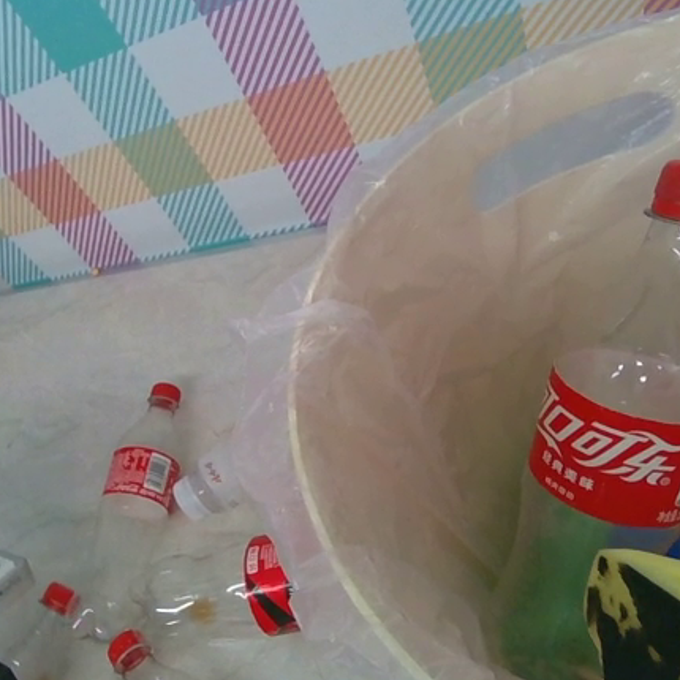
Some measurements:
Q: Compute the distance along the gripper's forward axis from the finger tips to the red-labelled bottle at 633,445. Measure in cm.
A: Projected onto the approach axis, the distance from the fingertips to the red-labelled bottle at 633,445 comes to 12 centimetres.
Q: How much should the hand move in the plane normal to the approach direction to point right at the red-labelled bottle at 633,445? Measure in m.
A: The in-plane displacement from the gripper axis to the red-labelled bottle at 633,445 amounts to 0.13 metres to the right and 0.06 metres down.
